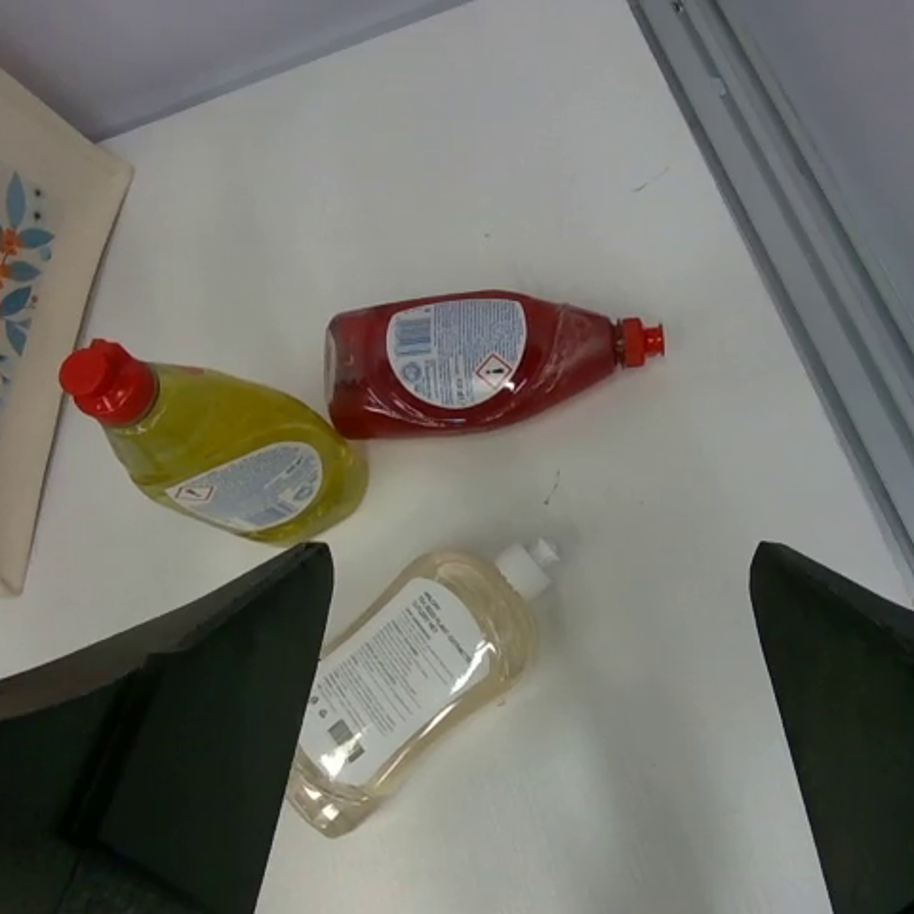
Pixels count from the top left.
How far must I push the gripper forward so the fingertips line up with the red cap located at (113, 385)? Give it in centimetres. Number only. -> 13.4
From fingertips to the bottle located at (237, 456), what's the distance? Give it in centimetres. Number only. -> 26.3
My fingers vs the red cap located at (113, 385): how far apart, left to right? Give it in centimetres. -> left 17.1
